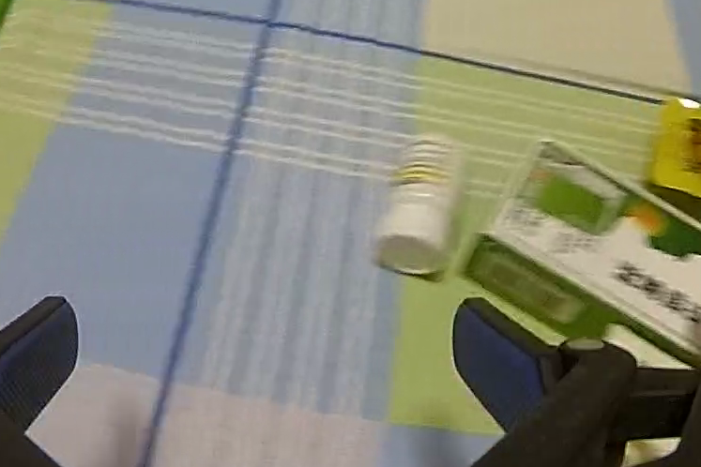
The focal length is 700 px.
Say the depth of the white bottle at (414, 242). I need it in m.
Approx. 0.232 metres.

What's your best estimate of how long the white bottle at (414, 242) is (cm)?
Approx. 5.1 centimetres.

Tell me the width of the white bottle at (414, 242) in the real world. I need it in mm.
Approx. 24 millimetres.

